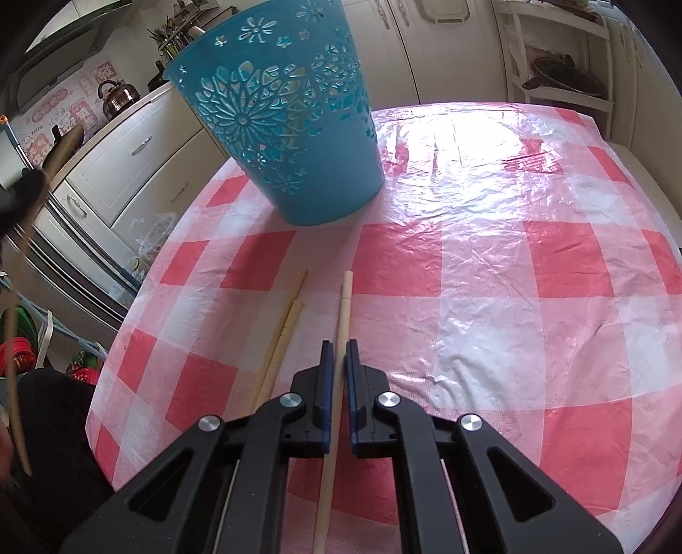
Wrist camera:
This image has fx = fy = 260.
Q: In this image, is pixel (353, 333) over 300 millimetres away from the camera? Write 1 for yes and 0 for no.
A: 0
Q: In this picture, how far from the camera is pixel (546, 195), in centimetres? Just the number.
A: 13.6
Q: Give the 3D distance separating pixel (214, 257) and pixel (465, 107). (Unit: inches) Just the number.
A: 12.8
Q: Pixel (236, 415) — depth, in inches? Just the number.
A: 5.0
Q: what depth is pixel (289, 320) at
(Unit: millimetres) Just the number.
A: 155
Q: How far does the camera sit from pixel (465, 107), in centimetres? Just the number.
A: 23.3
